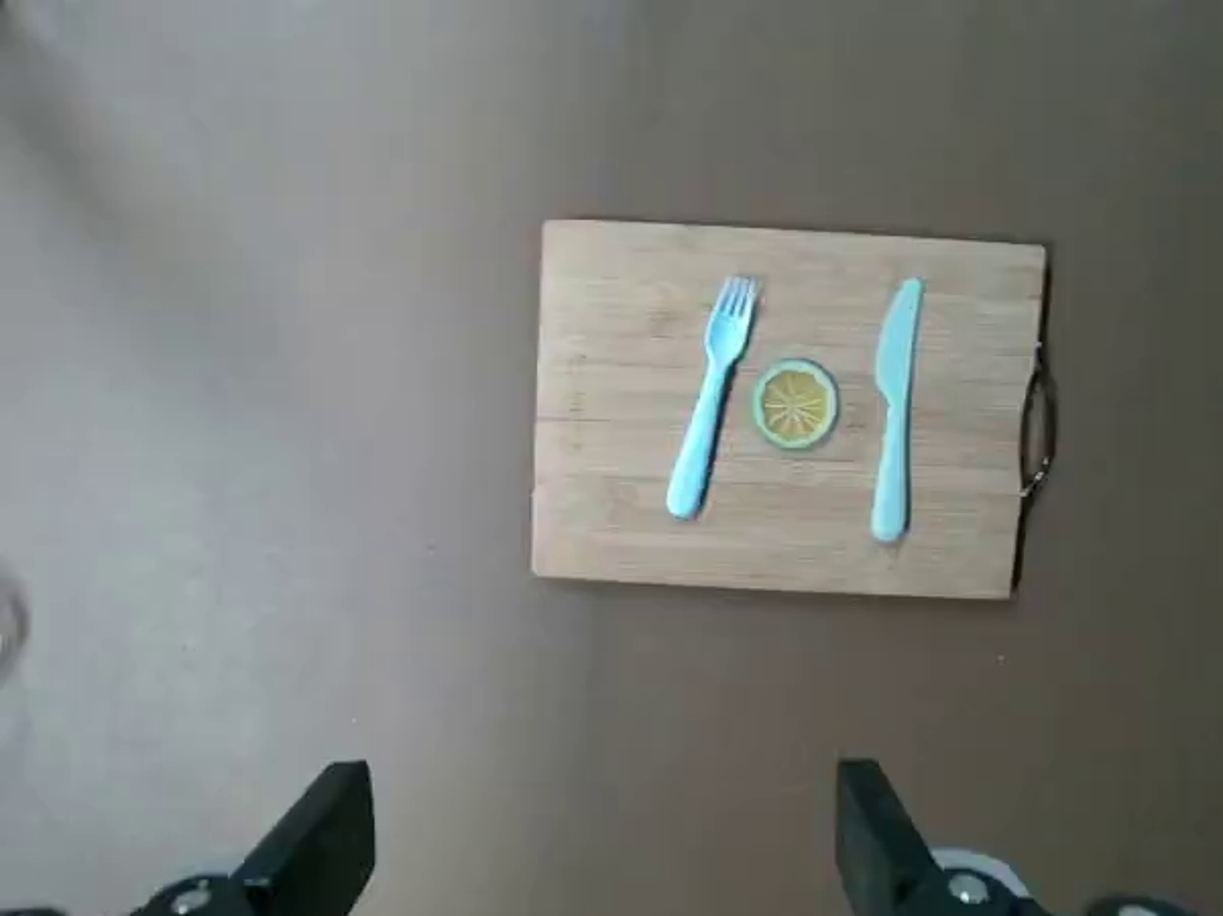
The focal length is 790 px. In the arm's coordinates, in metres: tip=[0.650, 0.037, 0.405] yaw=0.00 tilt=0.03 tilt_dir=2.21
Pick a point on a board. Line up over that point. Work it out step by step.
Board: at (609, 491)
Where the gripper would land: (653, 517)
Gap right in the picture ≈ -0.030 m
Gap up in the picture ≈ 0.018 m
Picture right, in the arm's axes = (cos(yaw), sin(yaw)) = (cos(0.00), sin(0.00)) = (1.000, 0.000)
Picture up, in the arm's axes = (-sin(yaw), cos(yaw)) = (0.000, 1.000)
Move = gap right × picture right + gap up × picture up = -0.030 × (1.000, 0.000) + 0.018 × (0.000, 1.000) = (-0.030, 0.018) m
New position = tip + move = (0.650, 0.037) + (-0.030, 0.018) = (0.620, 0.055) m
Length of the move = √((-0.030)² + 0.018²) = 0.035 m
Lined up before the move (within 0.02 m)? 0.035 ≥ 0.02, so no
